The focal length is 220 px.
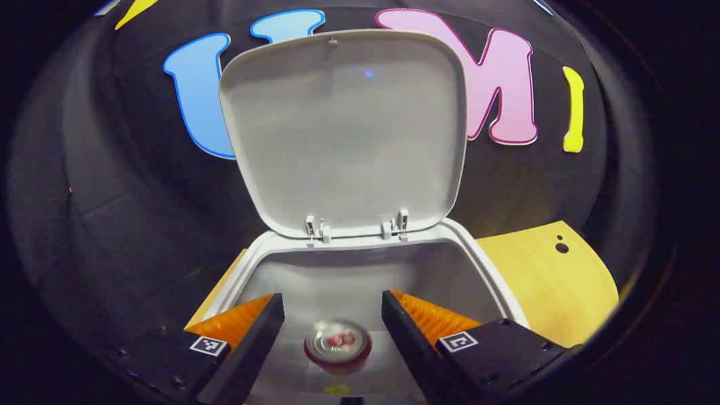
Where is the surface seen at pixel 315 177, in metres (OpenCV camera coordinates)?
(-0.039, -0.025, 0.185)

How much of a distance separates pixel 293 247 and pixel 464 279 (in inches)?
6.79

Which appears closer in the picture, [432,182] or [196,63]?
[432,182]

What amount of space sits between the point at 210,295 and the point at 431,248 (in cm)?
53.5

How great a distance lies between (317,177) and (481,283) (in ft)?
0.57

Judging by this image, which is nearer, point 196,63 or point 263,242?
point 263,242

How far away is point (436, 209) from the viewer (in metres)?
0.22

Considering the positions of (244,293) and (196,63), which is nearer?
(244,293)

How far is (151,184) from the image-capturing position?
36.7 centimetres

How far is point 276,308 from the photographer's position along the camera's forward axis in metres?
0.13

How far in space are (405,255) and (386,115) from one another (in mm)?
176

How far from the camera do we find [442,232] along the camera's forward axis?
217 mm

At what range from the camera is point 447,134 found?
16.9 cm

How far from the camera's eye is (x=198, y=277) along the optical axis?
0.54 m

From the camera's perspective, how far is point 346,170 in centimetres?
18.5

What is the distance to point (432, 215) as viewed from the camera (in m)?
0.22

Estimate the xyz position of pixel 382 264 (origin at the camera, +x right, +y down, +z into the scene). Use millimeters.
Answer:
(30, 89, 263)

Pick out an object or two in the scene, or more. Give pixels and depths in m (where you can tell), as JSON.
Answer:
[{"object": "bin", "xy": [494, 277], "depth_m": 0.137}, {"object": "pop can", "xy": [337, 345]}]
